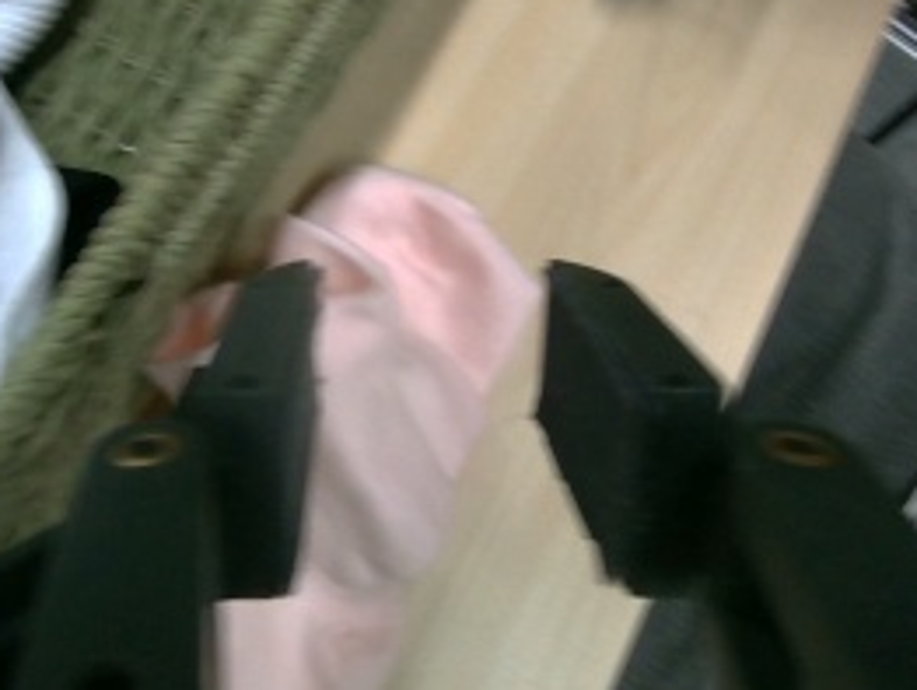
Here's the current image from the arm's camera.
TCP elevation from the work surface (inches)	4.9
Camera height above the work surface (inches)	9.1
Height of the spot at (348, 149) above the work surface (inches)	0.0
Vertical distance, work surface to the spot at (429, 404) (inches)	1.4
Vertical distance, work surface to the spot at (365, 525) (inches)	1.4
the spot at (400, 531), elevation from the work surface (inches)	1.5
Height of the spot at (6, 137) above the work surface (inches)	1.0
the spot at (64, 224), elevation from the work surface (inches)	0.8
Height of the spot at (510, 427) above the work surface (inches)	0.0
